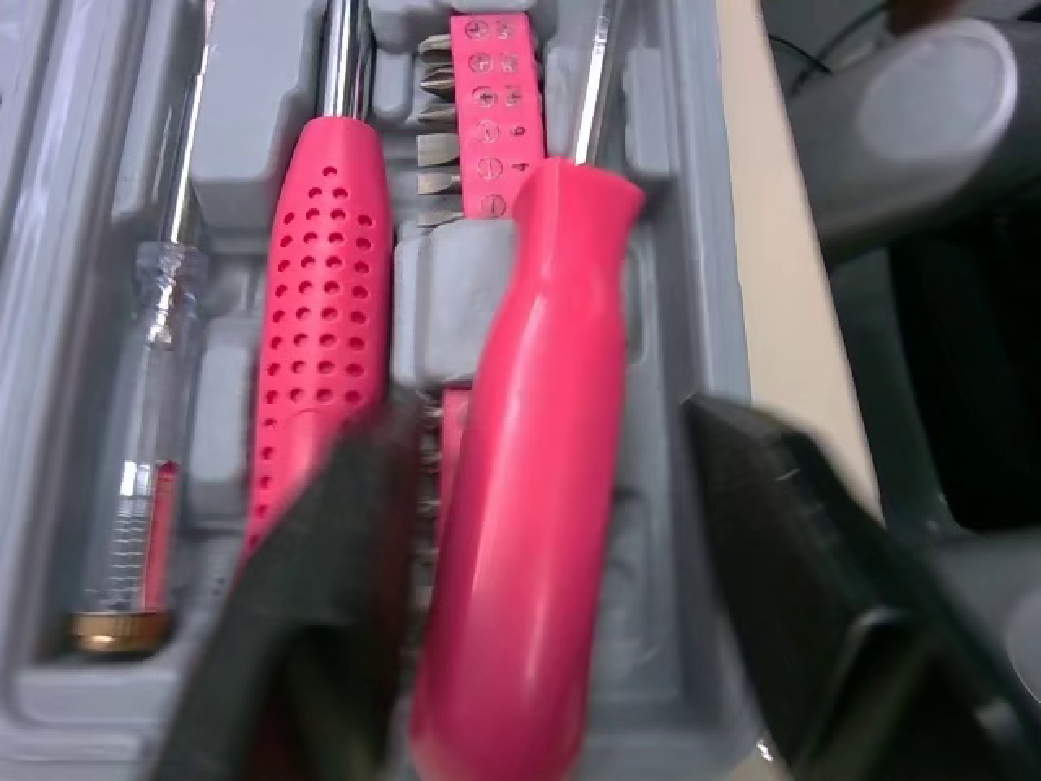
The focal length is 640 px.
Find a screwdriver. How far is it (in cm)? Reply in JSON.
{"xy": [508, 646], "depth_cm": 7.7}
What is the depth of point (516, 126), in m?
0.118
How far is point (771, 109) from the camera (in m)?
0.137
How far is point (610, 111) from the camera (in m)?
0.127
